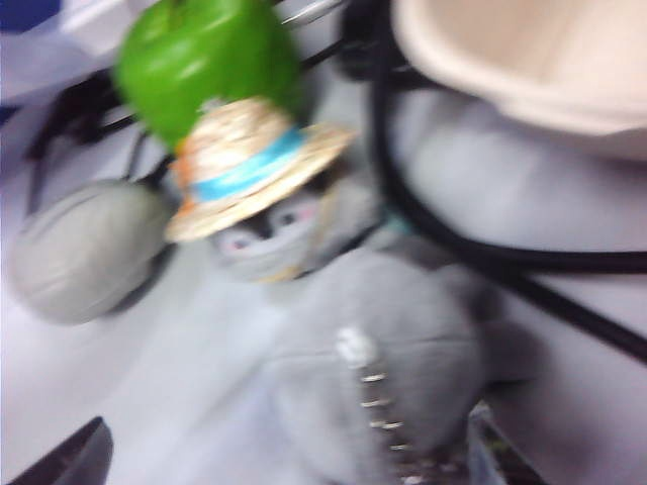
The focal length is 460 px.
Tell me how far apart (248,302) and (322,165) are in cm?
8.3

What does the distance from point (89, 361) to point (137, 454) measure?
0.057 metres

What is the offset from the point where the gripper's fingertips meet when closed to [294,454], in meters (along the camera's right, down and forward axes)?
(-0.004, 0.039, 0.070)

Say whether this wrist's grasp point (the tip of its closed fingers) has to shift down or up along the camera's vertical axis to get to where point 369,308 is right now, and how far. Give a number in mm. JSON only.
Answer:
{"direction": "up", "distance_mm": 20}

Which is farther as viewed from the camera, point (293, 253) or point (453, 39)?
point (293, 253)

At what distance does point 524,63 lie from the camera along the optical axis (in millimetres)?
155

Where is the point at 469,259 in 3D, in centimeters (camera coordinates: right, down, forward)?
(4.9, 0.6, 16.1)

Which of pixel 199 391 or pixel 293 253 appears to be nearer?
pixel 293 253

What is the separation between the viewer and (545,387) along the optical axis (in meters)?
0.145

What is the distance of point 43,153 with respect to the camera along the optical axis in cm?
30.4

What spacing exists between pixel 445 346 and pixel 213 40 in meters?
0.139

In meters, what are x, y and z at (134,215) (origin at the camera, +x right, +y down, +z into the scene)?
(-0.086, -0.011, 0.205)

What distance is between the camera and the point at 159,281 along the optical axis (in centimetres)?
22.5

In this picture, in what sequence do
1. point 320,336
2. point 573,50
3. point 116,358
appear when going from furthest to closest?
point 116,358 → point 573,50 → point 320,336

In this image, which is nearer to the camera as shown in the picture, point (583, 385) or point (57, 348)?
point (583, 385)

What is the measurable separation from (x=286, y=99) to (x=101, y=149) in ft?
0.521

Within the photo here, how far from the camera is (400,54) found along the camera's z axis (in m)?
0.187

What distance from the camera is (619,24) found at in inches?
6.29

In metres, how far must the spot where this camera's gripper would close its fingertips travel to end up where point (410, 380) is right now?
0.031

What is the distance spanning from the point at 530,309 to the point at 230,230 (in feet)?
0.343

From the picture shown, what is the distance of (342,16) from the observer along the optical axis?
21.0cm

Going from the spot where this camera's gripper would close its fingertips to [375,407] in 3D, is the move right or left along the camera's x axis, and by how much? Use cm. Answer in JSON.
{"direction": "right", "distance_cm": 2.0}

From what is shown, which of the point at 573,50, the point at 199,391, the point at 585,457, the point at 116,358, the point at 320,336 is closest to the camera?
the point at 320,336

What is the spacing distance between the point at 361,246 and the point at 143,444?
122mm

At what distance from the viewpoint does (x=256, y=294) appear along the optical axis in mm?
201

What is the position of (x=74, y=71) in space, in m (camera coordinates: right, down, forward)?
(-0.161, -0.108, 0.292)

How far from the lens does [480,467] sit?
0.083 meters
